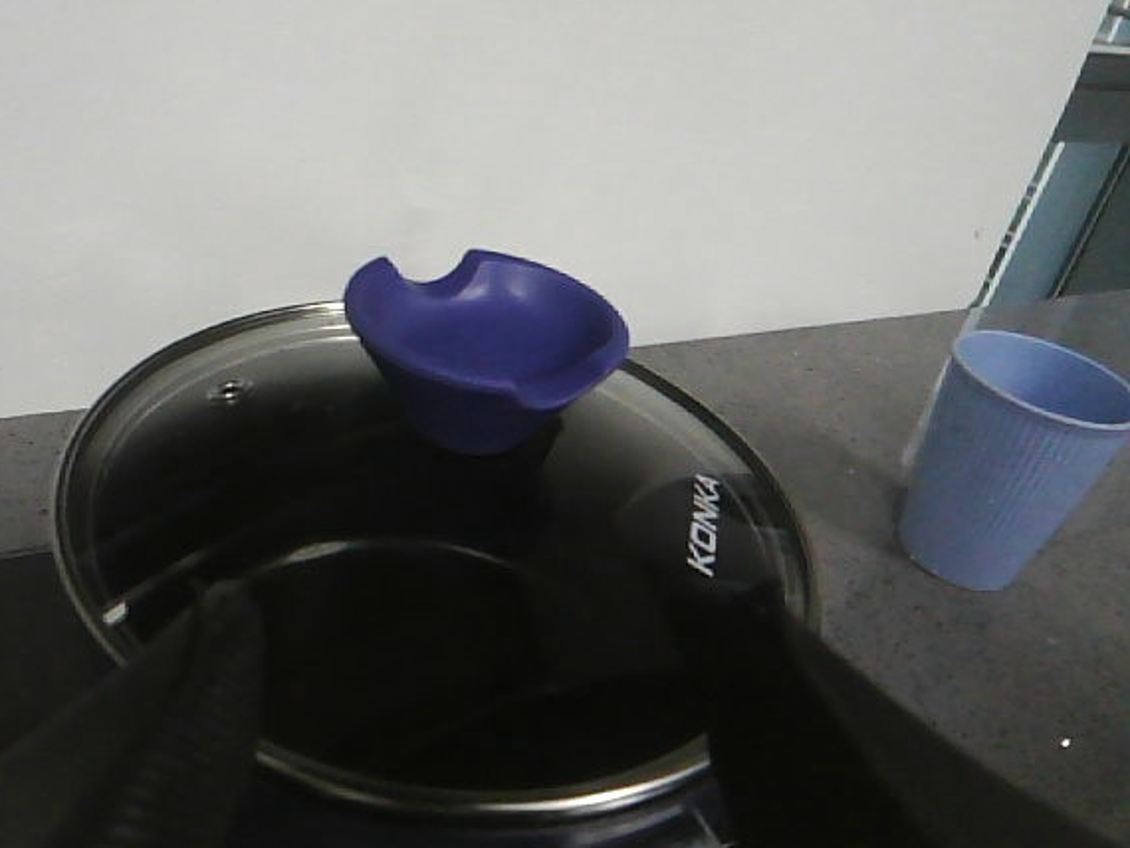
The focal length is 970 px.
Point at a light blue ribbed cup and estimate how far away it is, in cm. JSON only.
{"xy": [1031, 417], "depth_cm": 41.2}
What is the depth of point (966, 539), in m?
0.45
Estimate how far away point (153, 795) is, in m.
0.08
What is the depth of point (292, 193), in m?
0.45
